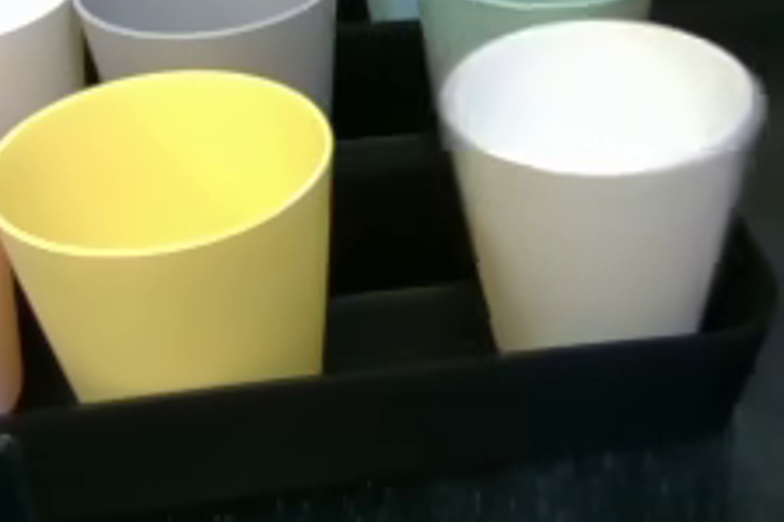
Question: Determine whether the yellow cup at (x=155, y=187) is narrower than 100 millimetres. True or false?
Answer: true

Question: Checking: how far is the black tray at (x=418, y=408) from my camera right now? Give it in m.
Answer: approx. 0.273 metres

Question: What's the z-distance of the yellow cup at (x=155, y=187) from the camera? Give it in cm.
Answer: approx. 29.3 centimetres

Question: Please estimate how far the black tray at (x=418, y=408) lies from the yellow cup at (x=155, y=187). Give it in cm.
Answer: approx. 9.0 centimetres

